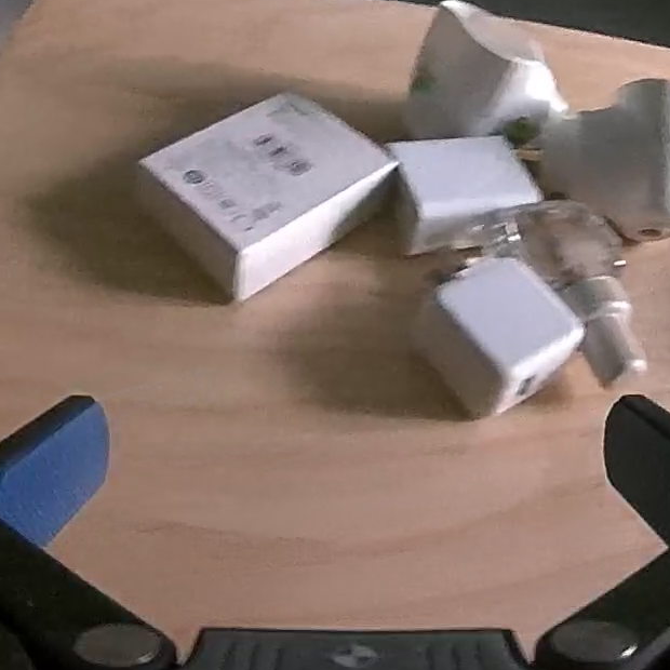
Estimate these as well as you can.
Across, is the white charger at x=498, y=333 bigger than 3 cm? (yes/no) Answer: yes
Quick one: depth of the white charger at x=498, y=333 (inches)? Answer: 9.6 in
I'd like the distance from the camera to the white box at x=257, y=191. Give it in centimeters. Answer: 27.3 cm
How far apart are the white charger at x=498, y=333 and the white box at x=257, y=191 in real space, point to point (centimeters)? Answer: 9.3 cm
